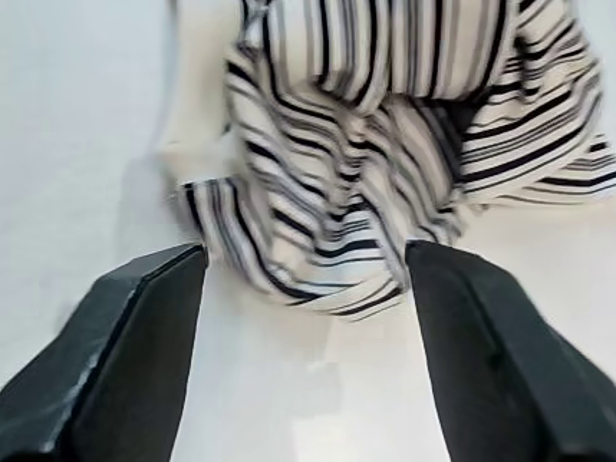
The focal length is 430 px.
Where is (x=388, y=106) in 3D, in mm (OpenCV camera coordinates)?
(30, -46, 162)

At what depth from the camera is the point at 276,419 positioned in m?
0.145

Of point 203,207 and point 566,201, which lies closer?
point 203,207

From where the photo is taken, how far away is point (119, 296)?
7.0 centimetres

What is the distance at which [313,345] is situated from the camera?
0.508 feet

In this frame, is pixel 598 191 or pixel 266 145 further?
pixel 598 191

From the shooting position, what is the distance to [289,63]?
14.7cm

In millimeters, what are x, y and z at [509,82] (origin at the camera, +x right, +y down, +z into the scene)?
(73, -54, 157)

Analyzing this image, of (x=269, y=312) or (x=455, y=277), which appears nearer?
(x=455, y=277)

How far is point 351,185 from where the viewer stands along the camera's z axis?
0.157 meters

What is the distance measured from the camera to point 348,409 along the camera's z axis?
151 mm

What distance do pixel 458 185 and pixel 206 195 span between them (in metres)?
0.092

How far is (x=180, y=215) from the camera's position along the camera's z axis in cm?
15.8

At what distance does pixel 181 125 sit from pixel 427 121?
0.092 meters

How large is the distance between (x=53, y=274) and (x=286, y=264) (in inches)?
3.00

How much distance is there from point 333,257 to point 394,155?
0.046m

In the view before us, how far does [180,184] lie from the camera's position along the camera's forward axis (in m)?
0.151
